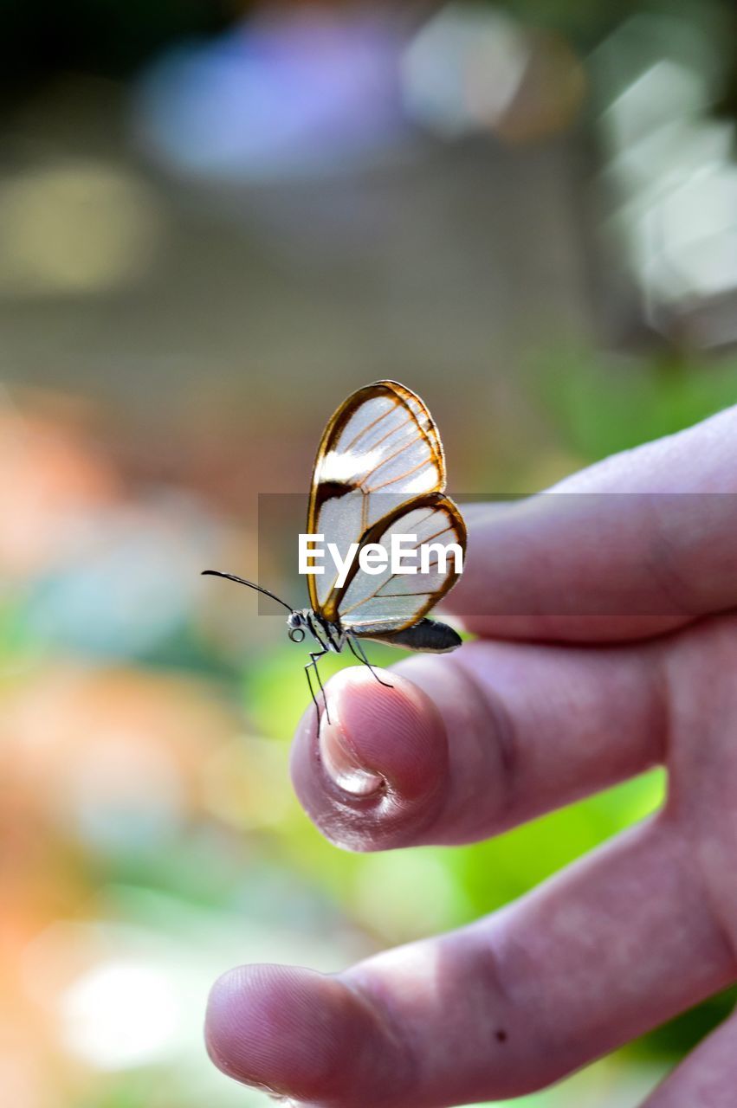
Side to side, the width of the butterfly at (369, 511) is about 2.6 cm.
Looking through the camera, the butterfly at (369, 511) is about 15.6 cm away.
